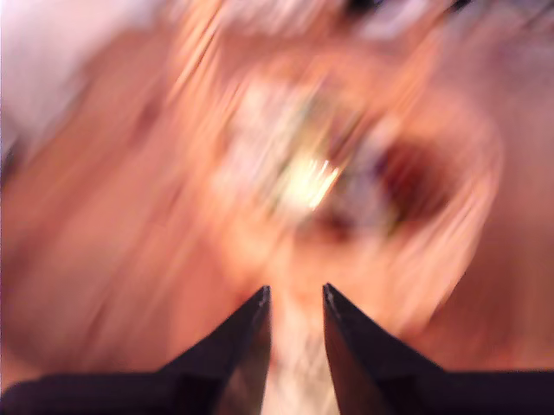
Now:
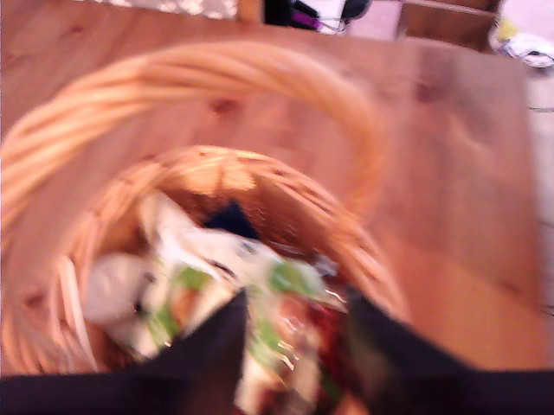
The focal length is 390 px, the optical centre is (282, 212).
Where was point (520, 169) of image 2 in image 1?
out of view
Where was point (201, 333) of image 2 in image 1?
on the gripper
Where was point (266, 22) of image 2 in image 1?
out of view
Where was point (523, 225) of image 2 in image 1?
out of view
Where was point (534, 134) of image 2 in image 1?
out of view
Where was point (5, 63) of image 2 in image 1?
out of view
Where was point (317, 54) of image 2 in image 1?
out of view
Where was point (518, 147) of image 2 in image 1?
out of view
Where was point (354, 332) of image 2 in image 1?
on the gripper
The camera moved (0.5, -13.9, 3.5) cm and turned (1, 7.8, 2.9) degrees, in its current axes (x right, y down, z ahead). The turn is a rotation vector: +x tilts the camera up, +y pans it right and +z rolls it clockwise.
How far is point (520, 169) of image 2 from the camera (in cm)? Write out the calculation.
Match in image 1: out of view, so can't triangulate
Depth by eye ~ 39.5 cm
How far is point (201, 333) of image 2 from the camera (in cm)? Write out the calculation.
Match in image 1: it moves with the camera, so can't triangulate
Depth by eye ~ 9.7 cm
